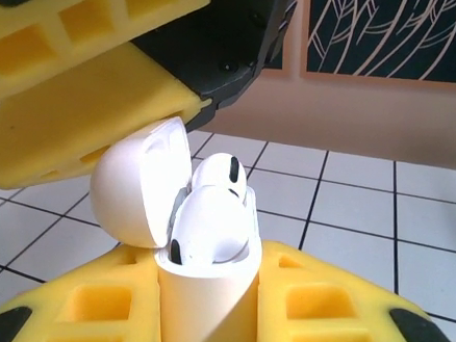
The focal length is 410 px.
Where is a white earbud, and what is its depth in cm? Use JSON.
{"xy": [211, 226], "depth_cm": 7.8}
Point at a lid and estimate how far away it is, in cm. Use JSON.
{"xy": [142, 174], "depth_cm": 7.3}
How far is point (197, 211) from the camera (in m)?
0.08
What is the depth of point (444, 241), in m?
0.47
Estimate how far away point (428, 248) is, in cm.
45.7
